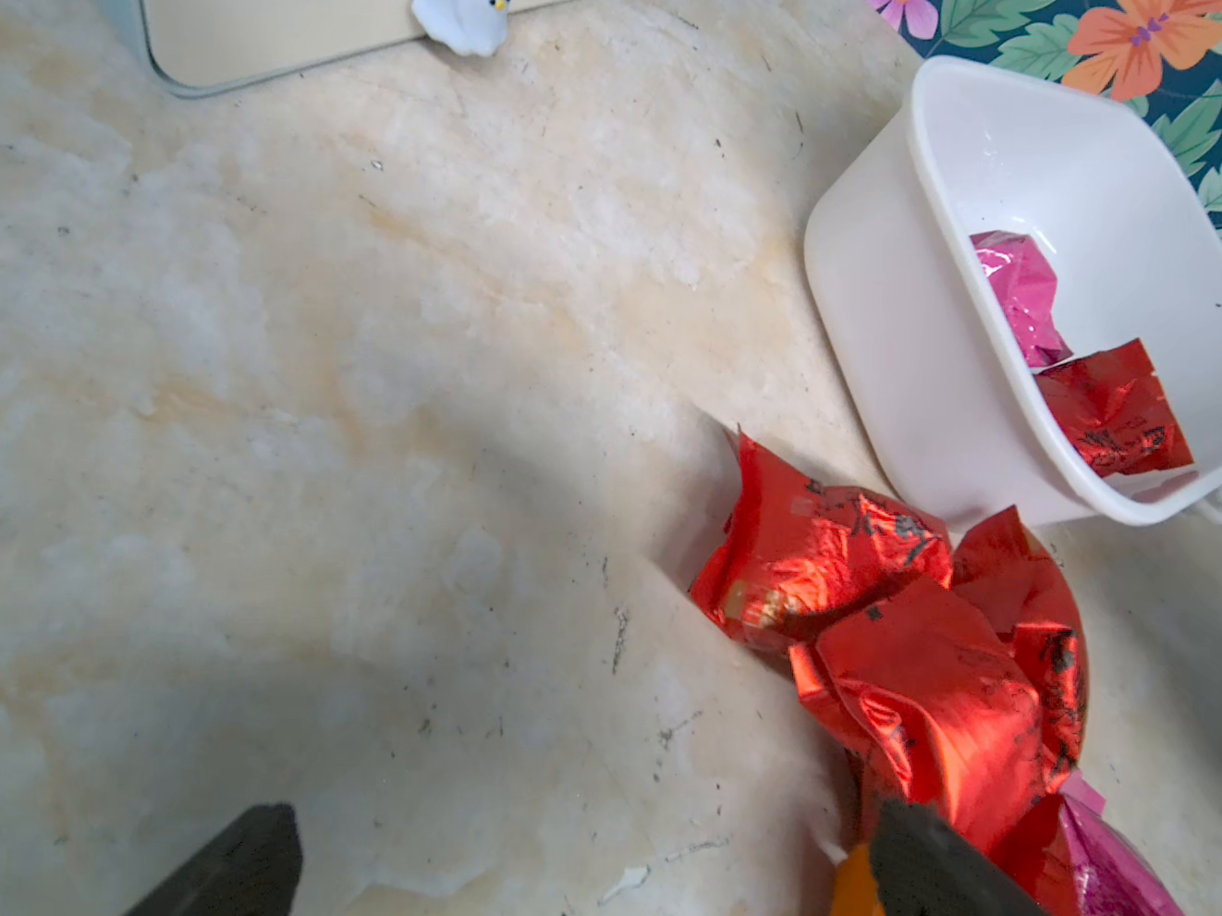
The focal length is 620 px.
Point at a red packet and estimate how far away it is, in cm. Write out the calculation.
Position in the image: (822, 547)
Opposite edges: (781, 650), (852, 486)
Apparent size = sqrt((852 - 781)^2 + (650 - 486)^2) = 179 px
Physical size ≈ 4.9 cm
Depth = focal length * physical size / apparent size = 620 * 4.9 / 179 = 17.0 cm
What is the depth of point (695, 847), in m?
0.163
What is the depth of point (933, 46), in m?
0.396
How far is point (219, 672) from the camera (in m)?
0.128
